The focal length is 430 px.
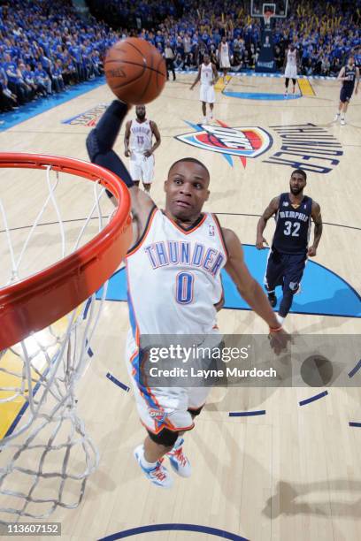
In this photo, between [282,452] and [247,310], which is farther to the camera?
[247,310]

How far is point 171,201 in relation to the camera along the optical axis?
6.94ft

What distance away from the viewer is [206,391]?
2.29 metres

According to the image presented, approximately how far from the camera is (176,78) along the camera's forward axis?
17.5 metres

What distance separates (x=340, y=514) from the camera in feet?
8.20

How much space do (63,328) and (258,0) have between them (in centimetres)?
2204

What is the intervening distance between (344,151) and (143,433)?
778 cm

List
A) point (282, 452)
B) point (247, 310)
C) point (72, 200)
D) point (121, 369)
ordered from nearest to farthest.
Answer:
point (282, 452)
point (121, 369)
point (247, 310)
point (72, 200)

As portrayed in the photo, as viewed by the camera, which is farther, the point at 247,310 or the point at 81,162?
the point at 247,310

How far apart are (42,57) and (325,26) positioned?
14.5m

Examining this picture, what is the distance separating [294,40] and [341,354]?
19153mm

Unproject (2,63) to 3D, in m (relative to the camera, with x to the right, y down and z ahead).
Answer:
(-5.01, -5.83, 12.02)

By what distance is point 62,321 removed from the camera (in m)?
3.75

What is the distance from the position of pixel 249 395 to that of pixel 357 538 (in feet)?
3.78

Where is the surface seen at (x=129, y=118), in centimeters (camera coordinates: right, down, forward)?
(-116, -345, 972)

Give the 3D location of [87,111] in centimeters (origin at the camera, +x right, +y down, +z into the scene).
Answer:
(-257, -438, 1180)

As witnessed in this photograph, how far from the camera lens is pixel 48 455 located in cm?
283

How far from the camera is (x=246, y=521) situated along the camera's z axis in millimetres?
2453

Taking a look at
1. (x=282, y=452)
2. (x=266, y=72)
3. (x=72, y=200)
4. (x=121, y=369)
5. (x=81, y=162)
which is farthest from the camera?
(x=266, y=72)

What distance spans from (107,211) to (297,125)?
21.3ft

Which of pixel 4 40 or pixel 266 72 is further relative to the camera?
pixel 266 72

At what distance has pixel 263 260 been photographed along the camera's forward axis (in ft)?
16.2

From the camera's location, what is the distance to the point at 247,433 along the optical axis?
9.77ft
